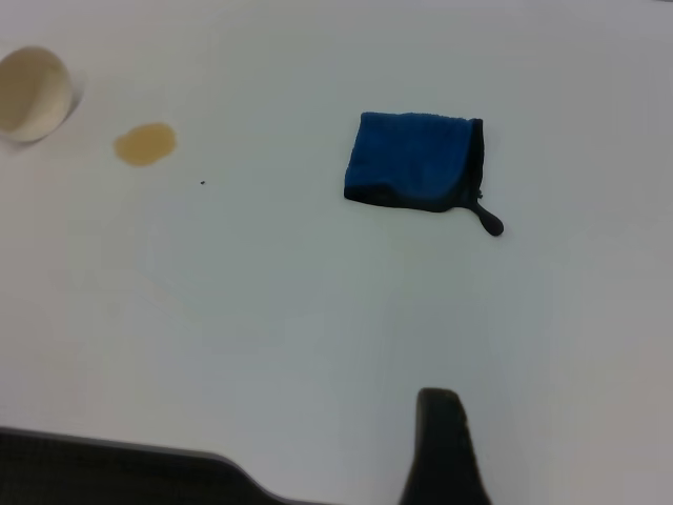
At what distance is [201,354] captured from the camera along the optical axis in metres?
0.508

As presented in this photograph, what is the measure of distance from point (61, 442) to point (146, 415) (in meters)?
0.062

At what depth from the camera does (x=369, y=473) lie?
458mm

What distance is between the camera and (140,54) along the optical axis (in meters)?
0.689

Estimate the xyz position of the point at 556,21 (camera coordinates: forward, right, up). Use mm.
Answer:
(715, 250, 262)

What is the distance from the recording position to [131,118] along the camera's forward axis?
2.101 feet

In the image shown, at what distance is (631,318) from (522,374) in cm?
10.7

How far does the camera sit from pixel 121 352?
50.9cm

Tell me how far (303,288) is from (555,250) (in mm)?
221

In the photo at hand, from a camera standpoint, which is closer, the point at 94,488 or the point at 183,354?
the point at 94,488

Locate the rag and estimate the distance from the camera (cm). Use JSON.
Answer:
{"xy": [414, 161], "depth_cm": 59.6}

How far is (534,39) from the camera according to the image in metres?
0.700

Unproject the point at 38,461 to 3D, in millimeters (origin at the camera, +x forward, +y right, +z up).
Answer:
(463, -210, -146)

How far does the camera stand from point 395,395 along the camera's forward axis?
19.24 inches

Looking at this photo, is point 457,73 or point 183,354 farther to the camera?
point 457,73

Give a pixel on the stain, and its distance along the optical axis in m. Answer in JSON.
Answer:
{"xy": [145, 143], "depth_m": 0.624}

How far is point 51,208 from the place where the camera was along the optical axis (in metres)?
0.583

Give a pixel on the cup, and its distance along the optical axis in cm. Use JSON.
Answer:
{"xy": [31, 92], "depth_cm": 63.6}

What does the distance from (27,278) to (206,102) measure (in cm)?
24.3

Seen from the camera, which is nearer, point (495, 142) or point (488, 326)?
point (488, 326)
